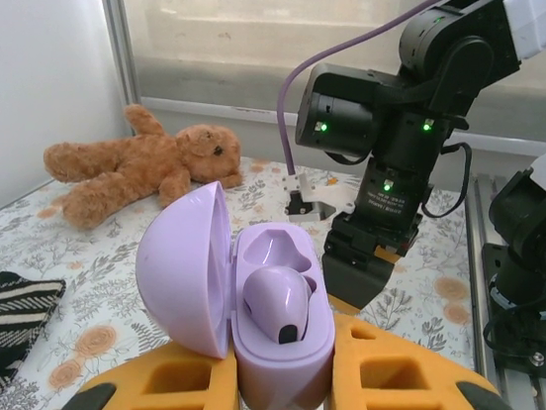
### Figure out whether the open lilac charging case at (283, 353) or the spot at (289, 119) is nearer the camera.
The open lilac charging case at (283, 353).

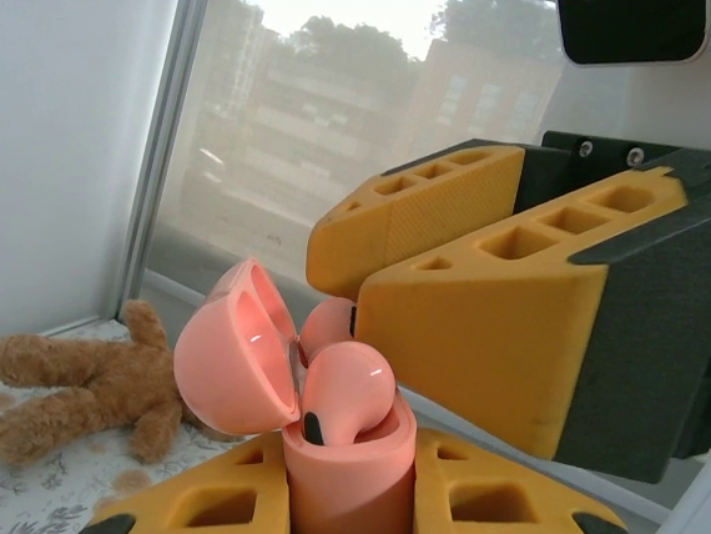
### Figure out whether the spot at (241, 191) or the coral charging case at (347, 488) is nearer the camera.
The coral charging case at (347, 488).

